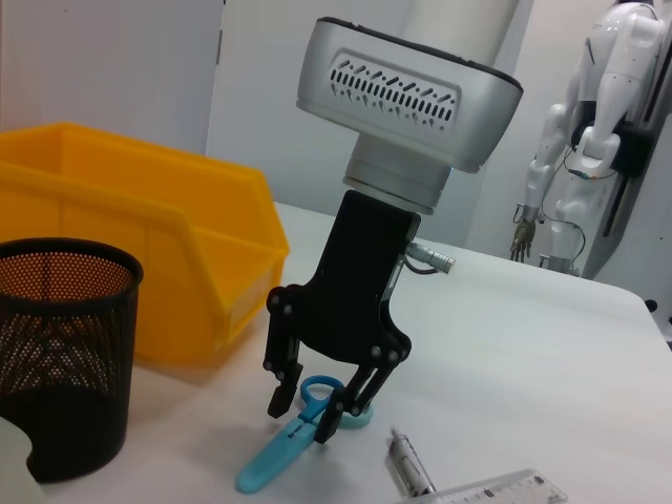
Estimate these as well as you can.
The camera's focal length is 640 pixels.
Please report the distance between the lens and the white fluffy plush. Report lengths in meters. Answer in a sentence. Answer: The camera can't see the white fluffy plush from here.
Locate the scissors and estimate the distance from the camera (meters). Answer: (275,458), 0.371 meters
